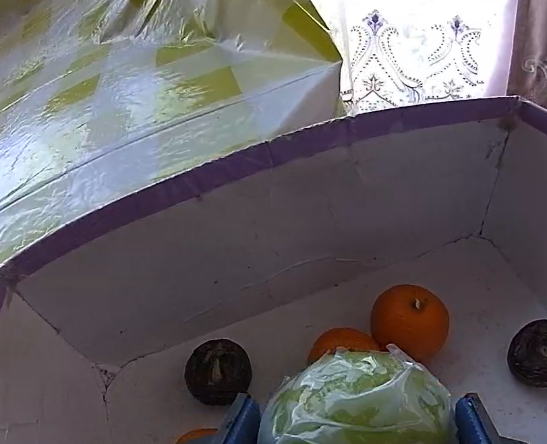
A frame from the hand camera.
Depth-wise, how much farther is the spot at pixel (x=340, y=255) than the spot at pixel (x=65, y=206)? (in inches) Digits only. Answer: 1.7
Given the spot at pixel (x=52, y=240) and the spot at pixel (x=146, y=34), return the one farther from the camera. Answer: spot at pixel (x=146, y=34)
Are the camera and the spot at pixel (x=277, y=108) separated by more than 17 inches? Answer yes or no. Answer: no
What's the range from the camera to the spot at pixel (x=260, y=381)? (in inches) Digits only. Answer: 8.9
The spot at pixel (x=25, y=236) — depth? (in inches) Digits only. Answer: 7.9
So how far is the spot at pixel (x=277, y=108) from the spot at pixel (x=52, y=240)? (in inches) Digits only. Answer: 5.2
